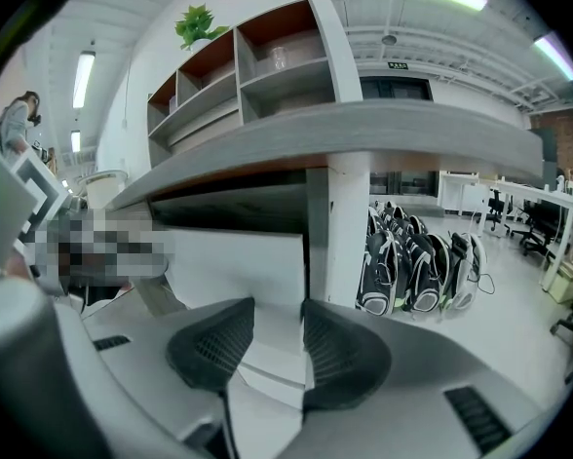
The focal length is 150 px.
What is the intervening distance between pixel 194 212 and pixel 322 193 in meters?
0.120

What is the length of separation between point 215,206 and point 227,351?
4.31 inches

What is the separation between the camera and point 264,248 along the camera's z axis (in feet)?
0.315

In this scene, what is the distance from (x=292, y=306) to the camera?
0.332ft

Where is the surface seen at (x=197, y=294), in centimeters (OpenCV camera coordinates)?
(-9.5, 7.0, 13.5)

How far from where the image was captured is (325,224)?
0.091 metres

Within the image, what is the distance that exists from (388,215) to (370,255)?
0.705m

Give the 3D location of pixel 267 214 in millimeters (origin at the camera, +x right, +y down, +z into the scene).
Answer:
(-14, -11, 107)

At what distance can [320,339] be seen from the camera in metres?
0.083

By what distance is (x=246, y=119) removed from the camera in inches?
13.60

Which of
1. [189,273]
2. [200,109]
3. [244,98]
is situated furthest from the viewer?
[200,109]

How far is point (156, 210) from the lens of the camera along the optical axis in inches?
5.77

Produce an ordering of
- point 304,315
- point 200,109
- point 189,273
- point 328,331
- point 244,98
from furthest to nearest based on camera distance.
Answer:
1. point 200,109
2. point 244,98
3. point 189,273
4. point 304,315
5. point 328,331

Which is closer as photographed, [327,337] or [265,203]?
[327,337]

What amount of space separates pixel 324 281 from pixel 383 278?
2.141 ft

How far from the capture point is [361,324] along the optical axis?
0.064 meters

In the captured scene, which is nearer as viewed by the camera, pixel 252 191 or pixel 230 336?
pixel 230 336

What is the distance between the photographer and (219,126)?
49.5cm

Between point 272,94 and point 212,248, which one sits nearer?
point 212,248

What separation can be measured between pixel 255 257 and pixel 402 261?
739 mm

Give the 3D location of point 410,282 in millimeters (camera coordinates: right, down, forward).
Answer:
(605, 255, 574)

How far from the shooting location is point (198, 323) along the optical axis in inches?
2.35

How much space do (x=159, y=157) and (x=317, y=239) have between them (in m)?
0.926
